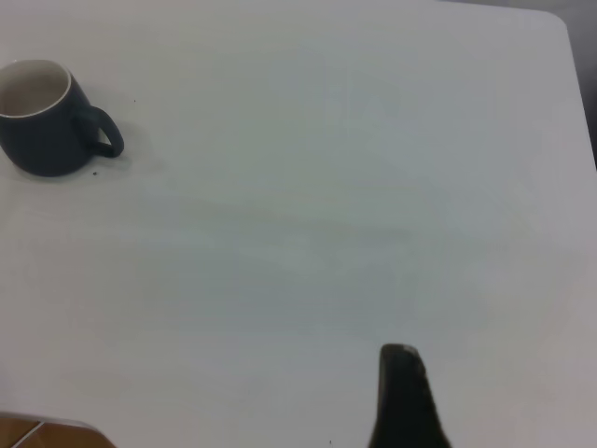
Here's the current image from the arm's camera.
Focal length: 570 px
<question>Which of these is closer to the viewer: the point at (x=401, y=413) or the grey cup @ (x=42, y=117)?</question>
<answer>the point at (x=401, y=413)</answer>
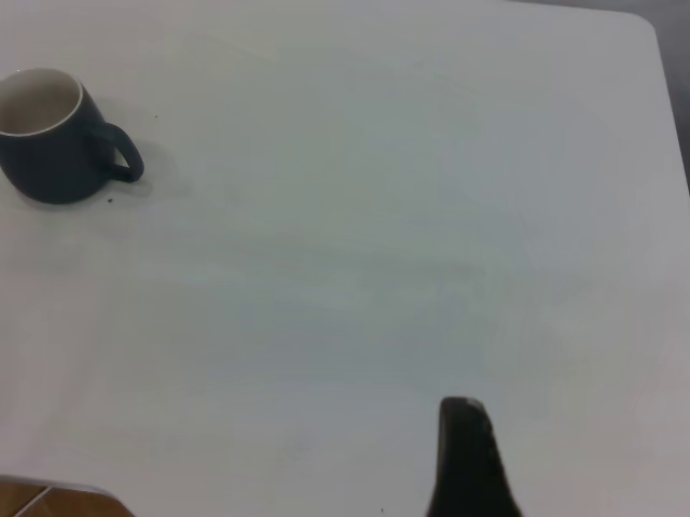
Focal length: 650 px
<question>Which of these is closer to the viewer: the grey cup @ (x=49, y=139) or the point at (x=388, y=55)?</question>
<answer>the grey cup @ (x=49, y=139)</answer>
